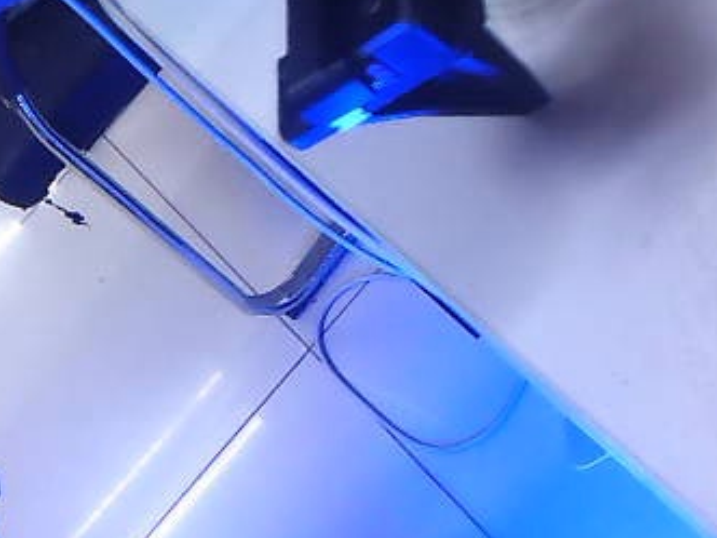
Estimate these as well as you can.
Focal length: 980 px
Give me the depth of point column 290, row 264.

Its depth is about 50.2 inches.

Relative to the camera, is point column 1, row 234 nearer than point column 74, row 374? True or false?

false

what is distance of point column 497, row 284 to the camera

It's 10.8 inches away.

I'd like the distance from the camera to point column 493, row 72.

The depth is 10.4 inches.

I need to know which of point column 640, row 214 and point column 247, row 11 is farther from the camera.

Point column 247, row 11.

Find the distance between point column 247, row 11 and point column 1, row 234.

Looks like 52.7 inches.

